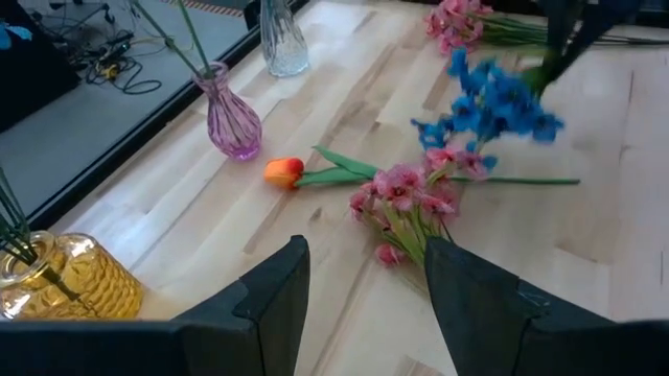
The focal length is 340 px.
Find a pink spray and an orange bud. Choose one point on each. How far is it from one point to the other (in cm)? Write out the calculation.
Pink spray: pixel (402, 204), depth ≈ 28.1 cm
Orange bud: pixel (284, 171), depth ≈ 36.4 cm
Gap across the image ≈ 11.5 cm
Depth gap = 36.4 − 28.1 = 8.3 cm
Straight-line distance = √(gap across the image² + depth gap²) = √(11.5² + 8.3²) = 14.2 cm
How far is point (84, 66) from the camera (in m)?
2.428
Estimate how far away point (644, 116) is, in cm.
38.3
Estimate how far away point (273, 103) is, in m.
0.478
